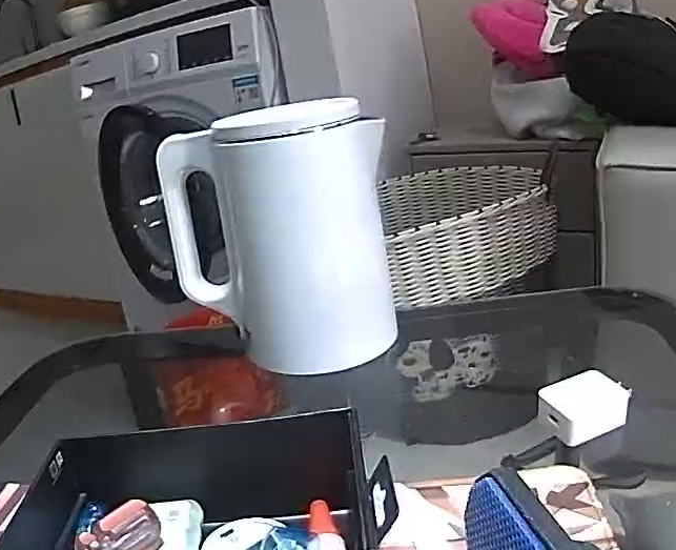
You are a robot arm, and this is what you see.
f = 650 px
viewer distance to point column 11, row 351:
186.2 cm.
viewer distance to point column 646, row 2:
136.2 cm.
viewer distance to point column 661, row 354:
51.0 cm.
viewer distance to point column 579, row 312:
60.9 cm.
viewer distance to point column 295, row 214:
52.6 cm.
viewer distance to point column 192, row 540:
32.5 cm.
